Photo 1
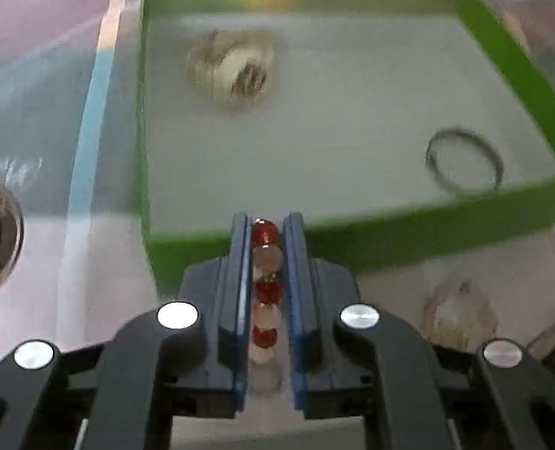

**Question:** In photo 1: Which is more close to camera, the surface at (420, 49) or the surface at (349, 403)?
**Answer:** The surface at (349, 403).

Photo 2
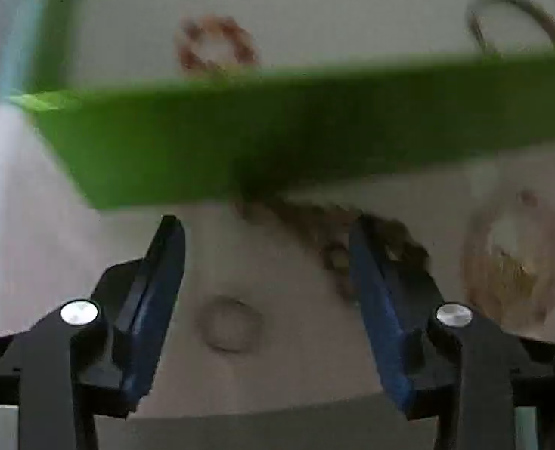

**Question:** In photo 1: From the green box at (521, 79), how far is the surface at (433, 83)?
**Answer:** 3.2 inches.

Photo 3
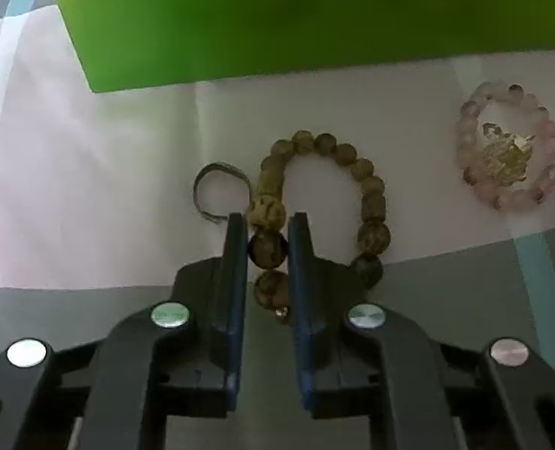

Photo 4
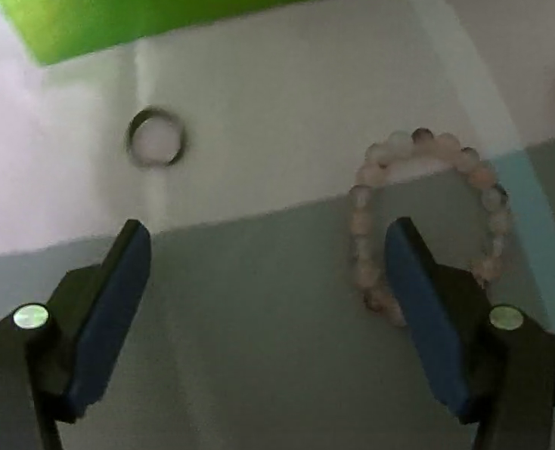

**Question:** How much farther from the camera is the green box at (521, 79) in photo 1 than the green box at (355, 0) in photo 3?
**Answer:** 6.4 inches.

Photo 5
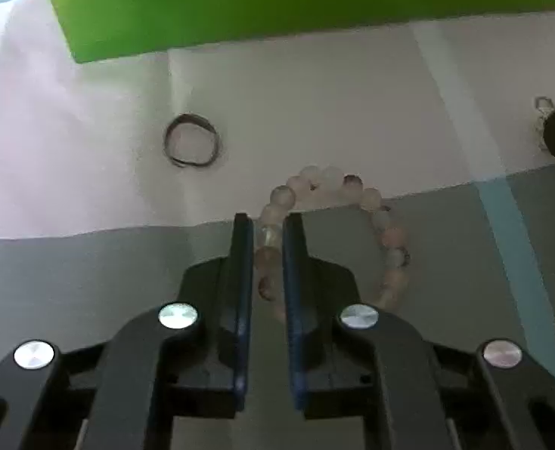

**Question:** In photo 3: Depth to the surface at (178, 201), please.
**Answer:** 6.2 inches.

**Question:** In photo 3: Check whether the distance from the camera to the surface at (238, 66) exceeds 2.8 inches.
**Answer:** Yes.

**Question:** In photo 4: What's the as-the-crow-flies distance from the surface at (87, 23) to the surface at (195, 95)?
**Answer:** 2.0 inches.

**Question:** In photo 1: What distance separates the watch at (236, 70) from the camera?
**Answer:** 11.6 inches.

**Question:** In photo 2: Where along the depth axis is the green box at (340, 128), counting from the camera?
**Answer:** 5.5 inches.

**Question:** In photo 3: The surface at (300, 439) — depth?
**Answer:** 5.2 inches.

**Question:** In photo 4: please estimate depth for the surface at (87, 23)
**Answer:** 5.9 inches.

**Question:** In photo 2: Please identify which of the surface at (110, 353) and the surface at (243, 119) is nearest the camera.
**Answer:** The surface at (110, 353).

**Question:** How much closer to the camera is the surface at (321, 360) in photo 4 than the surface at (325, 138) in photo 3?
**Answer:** 1.7 inches.

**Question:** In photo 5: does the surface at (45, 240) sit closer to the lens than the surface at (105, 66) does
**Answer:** Yes.

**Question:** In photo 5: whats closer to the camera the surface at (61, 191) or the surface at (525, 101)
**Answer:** The surface at (61, 191).

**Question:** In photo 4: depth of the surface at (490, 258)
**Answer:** 5.1 inches.

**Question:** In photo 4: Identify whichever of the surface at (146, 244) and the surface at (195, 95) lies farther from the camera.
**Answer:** The surface at (195, 95).

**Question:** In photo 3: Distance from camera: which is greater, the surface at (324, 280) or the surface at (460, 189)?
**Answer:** The surface at (460, 189).

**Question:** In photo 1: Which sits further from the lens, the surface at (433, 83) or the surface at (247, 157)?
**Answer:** The surface at (433, 83).

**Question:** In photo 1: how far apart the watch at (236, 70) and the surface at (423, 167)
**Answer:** 5.8 inches.

